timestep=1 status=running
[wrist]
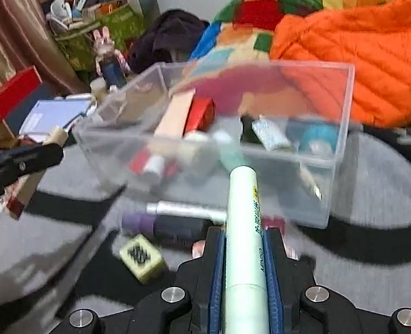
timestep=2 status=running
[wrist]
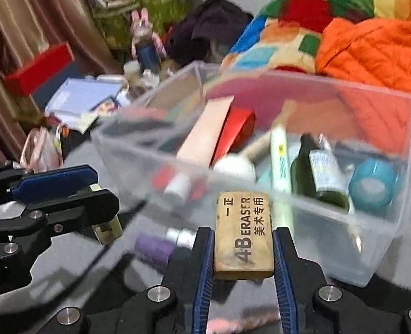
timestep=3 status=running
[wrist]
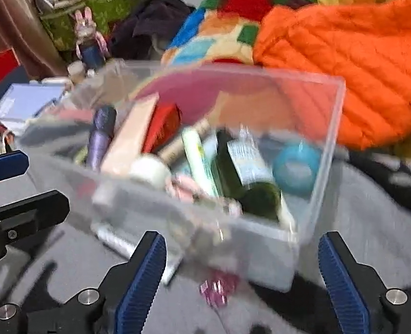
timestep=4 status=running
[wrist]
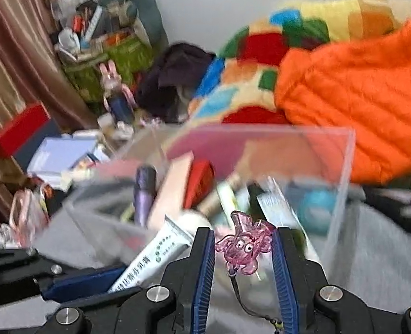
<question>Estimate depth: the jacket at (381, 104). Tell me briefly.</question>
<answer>The depth is 43.4 cm.</answer>
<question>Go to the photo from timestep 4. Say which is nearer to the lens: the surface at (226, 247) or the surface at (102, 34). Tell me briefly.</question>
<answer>The surface at (226, 247).</answer>
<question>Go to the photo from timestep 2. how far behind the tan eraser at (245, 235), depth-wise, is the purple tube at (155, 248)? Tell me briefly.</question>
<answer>The purple tube at (155, 248) sits 9.9 cm further back.</answer>
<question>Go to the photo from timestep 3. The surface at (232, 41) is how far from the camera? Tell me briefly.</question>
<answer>The surface at (232, 41) sits about 66.7 cm away.</answer>
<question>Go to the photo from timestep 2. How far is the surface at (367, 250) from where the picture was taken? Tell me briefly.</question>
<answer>Its depth is about 14.9 cm.</answer>
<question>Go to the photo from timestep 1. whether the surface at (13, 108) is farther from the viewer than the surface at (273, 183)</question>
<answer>yes</answer>
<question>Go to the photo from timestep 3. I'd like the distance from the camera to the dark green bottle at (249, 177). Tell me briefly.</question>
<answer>About 20.0 cm from the camera.</answer>
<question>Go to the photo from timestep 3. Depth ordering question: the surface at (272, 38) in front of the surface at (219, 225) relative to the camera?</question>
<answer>no</answer>
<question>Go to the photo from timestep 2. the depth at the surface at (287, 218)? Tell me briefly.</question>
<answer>About 17.2 cm.</answer>
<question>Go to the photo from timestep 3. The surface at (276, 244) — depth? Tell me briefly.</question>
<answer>Roughly 14.2 cm from the viewpoint.</answer>
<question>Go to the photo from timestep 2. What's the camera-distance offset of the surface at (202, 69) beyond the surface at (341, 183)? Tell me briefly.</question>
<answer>The surface at (202, 69) is 14.2 cm farther back.</answer>
